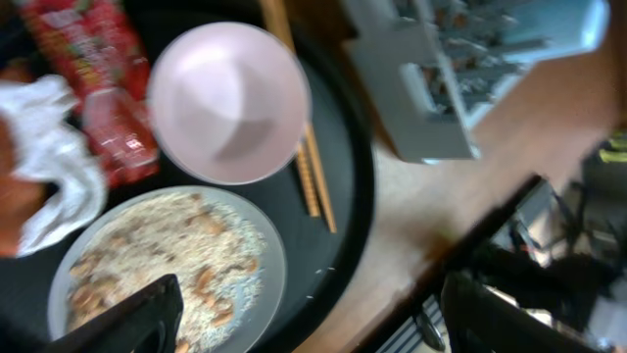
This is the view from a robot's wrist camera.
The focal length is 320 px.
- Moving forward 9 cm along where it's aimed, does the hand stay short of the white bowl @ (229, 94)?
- Yes.
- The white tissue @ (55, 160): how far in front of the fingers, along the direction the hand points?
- 12.4 cm.
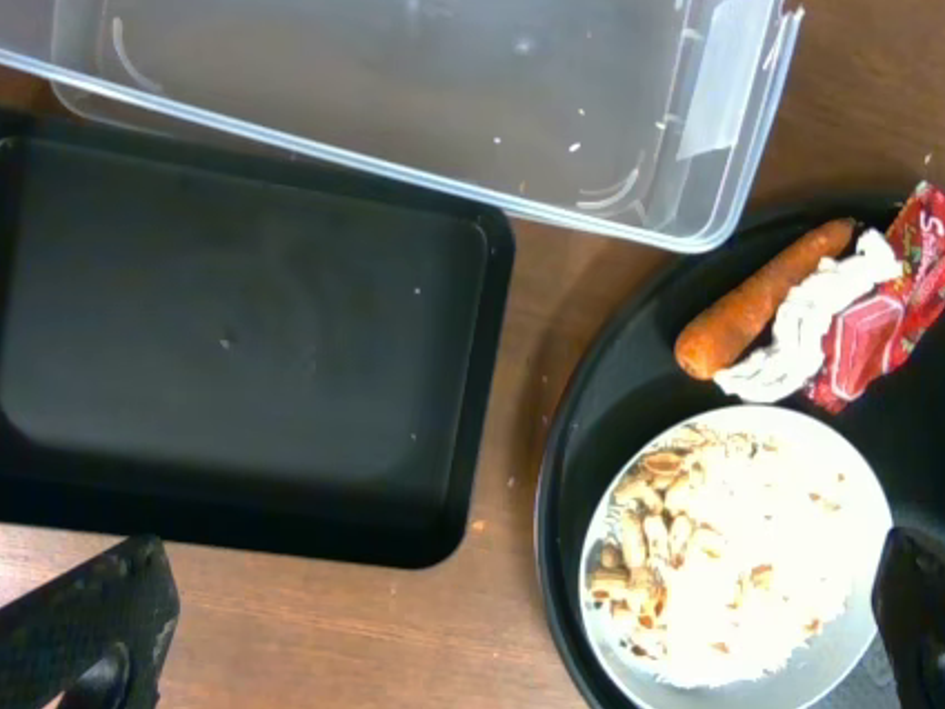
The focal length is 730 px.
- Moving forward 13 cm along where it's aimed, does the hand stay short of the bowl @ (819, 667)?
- Yes.
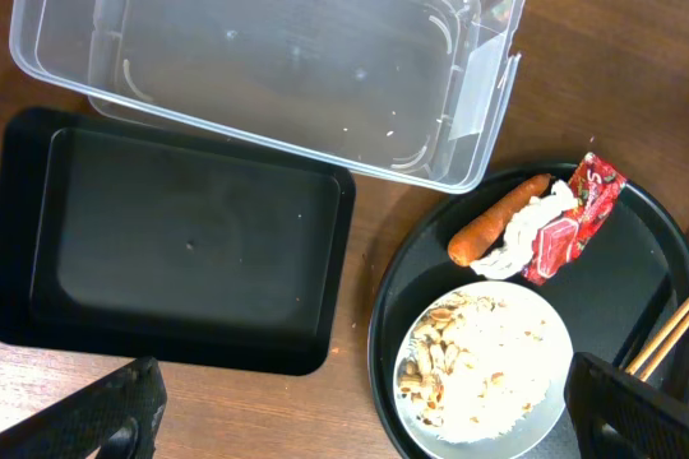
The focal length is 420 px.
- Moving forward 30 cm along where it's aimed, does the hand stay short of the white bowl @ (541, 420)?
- No.
